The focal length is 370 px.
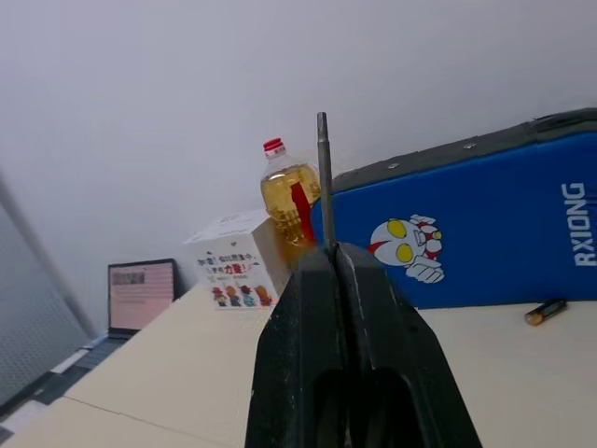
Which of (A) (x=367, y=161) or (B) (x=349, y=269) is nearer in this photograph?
(B) (x=349, y=269)

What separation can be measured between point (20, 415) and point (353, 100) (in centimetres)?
107.4

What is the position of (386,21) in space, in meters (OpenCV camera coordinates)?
(0.126, -0.279, 0.497)

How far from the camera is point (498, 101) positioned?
18.79 inches

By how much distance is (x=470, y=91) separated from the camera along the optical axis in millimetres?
487

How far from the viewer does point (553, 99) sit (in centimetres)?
45.0

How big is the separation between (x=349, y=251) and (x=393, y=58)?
19.96 inches

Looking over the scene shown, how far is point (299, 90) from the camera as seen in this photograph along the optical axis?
0.594m

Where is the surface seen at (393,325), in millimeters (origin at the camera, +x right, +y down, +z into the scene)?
(17, 17, 64)

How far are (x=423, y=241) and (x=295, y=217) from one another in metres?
0.209

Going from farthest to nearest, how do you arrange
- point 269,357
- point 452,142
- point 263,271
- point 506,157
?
1. point 263,271
2. point 452,142
3. point 506,157
4. point 269,357

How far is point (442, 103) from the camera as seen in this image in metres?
0.509

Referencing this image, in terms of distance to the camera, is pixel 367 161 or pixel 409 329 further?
pixel 367 161

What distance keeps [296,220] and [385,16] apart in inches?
12.38

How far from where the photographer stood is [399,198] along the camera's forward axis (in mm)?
431

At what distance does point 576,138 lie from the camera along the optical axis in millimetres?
337

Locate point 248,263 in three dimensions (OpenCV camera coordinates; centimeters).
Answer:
(-7.6, 6.3, 62.1)

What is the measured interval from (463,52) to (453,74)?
0.027 m

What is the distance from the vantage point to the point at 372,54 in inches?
20.60

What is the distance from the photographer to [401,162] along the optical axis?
1.552 feet

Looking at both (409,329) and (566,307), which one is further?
(566,307)

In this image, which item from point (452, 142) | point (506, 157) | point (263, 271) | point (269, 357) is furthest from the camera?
point (263, 271)

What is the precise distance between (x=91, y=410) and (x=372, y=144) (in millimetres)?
594
